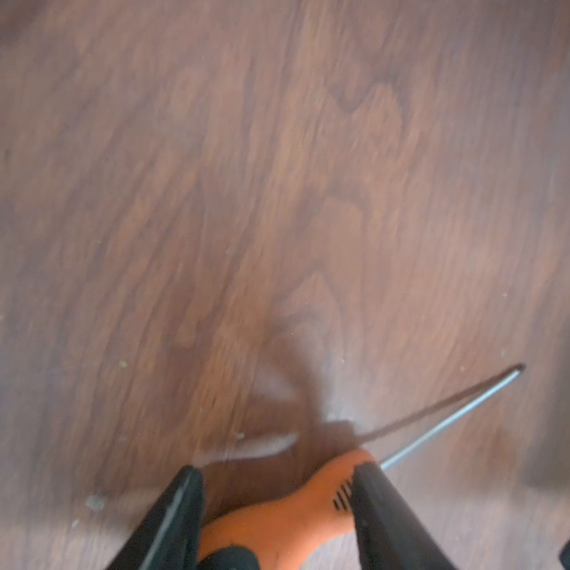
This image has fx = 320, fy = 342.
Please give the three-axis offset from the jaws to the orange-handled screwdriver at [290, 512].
Move 0.003m right, 0.007m down and 0.006m back.
